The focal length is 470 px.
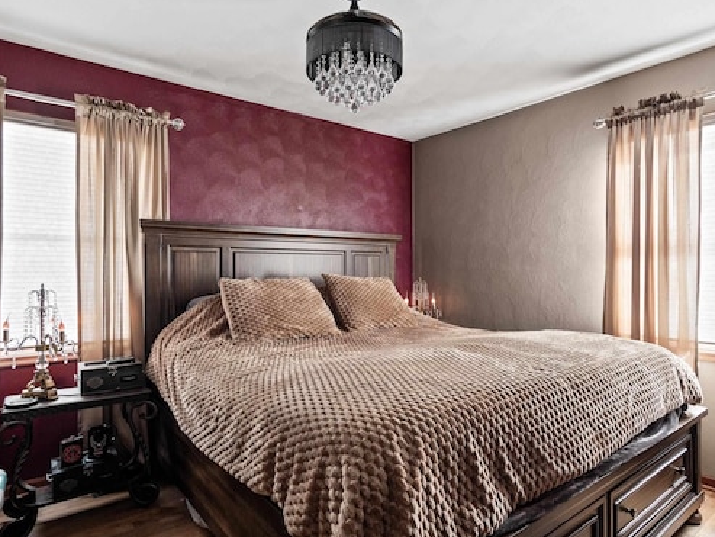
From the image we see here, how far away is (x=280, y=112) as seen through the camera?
363 cm

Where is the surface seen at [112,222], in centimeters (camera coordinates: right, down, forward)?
(-143, -26, 272)

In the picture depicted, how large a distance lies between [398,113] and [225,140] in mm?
1383

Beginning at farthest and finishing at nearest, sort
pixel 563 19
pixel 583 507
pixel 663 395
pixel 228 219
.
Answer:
pixel 228 219 > pixel 563 19 > pixel 663 395 > pixel 583 507

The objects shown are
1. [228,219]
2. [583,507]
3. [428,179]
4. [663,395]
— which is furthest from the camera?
[428,179]

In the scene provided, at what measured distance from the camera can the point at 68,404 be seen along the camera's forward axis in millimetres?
2161

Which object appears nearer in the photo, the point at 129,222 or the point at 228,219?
the point at 129,222

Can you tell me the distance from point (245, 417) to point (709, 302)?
2718 mm

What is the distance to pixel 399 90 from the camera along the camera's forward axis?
3.35 metres

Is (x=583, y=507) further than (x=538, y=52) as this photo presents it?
No

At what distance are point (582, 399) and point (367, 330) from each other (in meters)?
1.45

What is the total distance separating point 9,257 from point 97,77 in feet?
3.86

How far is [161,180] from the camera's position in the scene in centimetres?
296

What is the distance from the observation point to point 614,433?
5.62 ft

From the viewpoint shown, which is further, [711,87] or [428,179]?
[428,179]

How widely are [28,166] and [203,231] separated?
3.28ft

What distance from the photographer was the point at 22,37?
2.51 metres

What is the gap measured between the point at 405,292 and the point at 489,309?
0.89m

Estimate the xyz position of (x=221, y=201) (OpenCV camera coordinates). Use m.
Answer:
(-0.97, -0.47, 3.32)

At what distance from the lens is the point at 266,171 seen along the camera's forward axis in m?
3.55

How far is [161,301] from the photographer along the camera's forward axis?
2.78 meters

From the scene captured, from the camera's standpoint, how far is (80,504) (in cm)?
238

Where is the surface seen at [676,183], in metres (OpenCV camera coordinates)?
(1.83, -0.49, 2.76)
